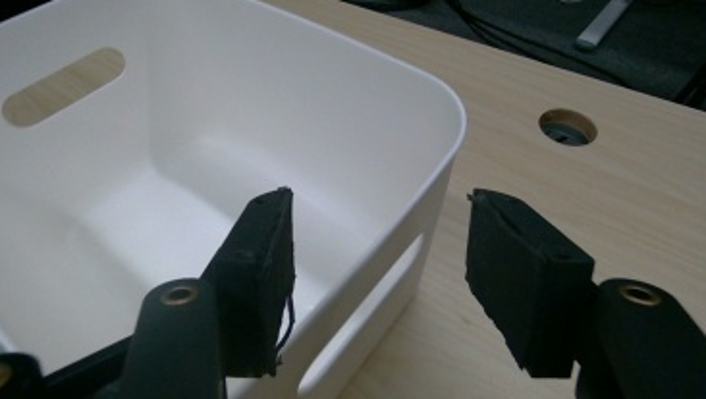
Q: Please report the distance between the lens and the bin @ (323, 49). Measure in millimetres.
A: ~242mm
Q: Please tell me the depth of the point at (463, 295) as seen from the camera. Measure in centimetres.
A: ~28.6cm
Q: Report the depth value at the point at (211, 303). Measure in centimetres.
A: ~6.3cm
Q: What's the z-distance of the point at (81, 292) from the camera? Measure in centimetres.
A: ~27.5cm
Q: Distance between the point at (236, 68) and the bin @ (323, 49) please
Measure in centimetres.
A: ~9.2cm
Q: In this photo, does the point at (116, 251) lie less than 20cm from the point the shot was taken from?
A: no
